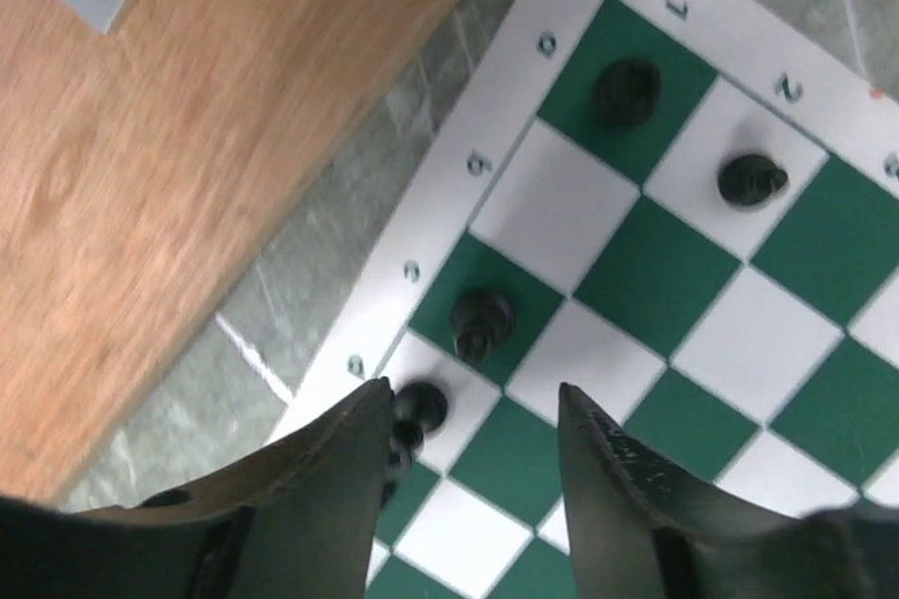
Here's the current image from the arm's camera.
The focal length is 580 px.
Input: If the robot visits the black pawn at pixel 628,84 first and then the black chessmen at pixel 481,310, which way does it travel between them, left or right?
Output: left
Input: Would swinging the camera right bring the black pawn closer to the middle of the image?
Output: yes
Input: Turning the picture 90 degrees anticlockwise into portrait, which half would hold the board at pixel 816,337, the top or bottom?
Output: top
